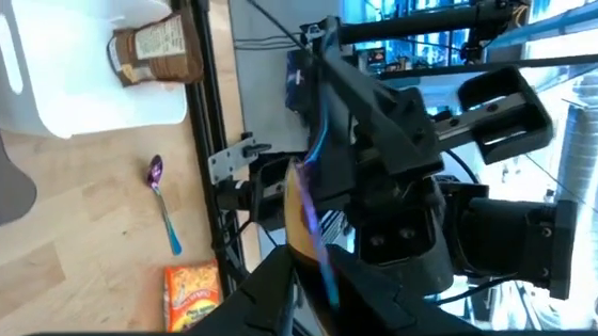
Euclidean the iridescent spoon at x=157, y=163–the brown packet at x=155, y=53 (inches)	6
the thin food packet at x=192, y=282 depth (inches)	22
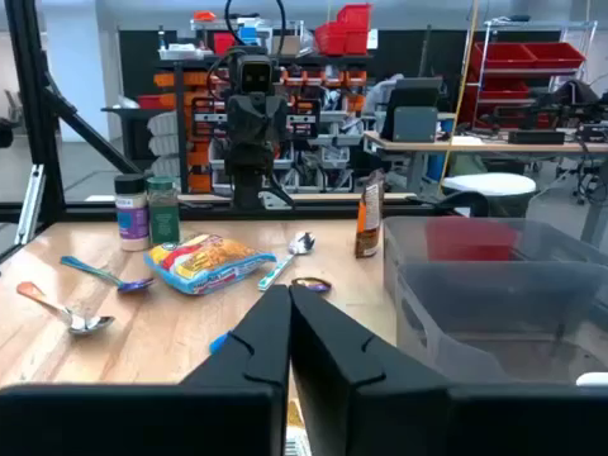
Euclidean the purple spoon at x=127, y=286–the packet at x=203, y=264 (inches)	4
the jar at x=131, y=183 depth (inches)	23
